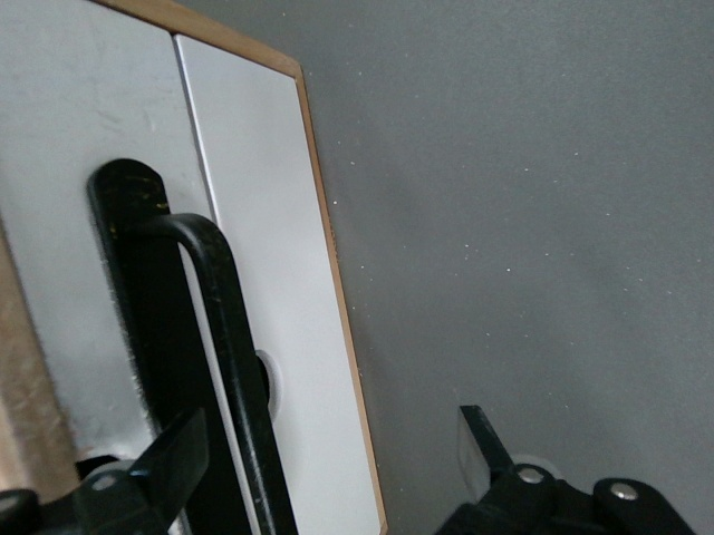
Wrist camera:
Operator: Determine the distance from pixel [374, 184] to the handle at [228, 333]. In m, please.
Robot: As the crow flies, pixel [374, 184] to the handle at [228, 333] is 0.168 metres.
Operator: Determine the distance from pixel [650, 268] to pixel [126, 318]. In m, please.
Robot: As the crow flies, pixel [650, 268] to pixel [126, 318] is 0.258 metres.
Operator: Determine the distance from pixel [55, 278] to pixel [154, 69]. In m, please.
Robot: As the crow flies, pixel [55, 278] to pixel [154, 69] is 0.090 metres.
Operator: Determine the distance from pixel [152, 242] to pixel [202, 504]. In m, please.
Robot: As the crow flies, pixel [152, 242] to pixel [202, 504] is 0.100 metres.
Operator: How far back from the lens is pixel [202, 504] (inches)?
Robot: Seen from the camera, pixel [202, 504] lies at a depth of 6.4 inches.
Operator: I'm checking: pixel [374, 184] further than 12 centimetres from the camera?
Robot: yep
